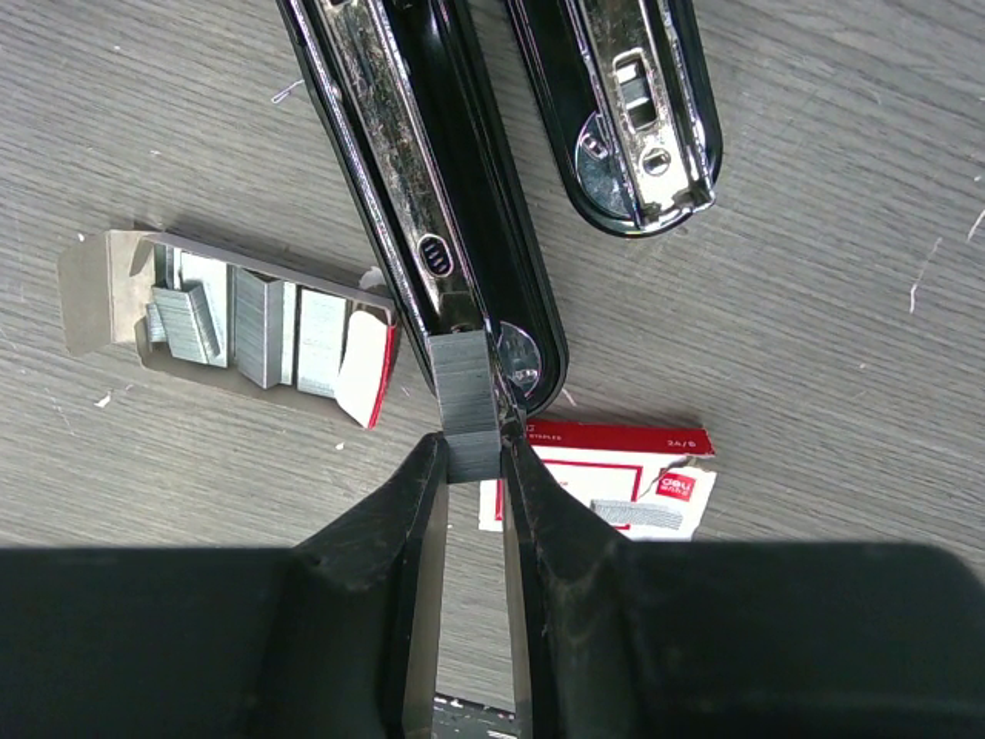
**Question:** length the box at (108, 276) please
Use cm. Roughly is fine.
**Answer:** about 9 centimetres

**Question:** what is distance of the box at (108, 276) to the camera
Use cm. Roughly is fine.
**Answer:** about 16 centimetres

